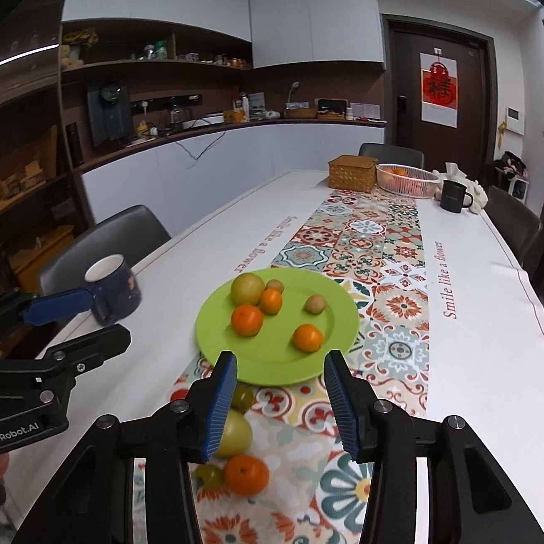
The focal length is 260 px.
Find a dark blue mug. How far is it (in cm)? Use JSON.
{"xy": [110, 280], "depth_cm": 33.5}
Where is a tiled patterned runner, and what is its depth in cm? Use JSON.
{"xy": [363, 240], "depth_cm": 53.4}
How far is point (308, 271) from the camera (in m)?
0.411
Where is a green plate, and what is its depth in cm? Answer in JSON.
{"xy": [268, 359], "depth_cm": 29.8}
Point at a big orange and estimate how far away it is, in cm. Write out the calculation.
Location: (247, 318)
Opposite edges: (247, 304), (247, 336)
Span in the image = 336 - 304 = 32 px
Physical span ≈ 4.1 cm
Depth = focal length × physical span / span in the image = 260 × 4.1 / 32 = 33.3 cm
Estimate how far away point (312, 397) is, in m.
0.261
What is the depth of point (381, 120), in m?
1.595
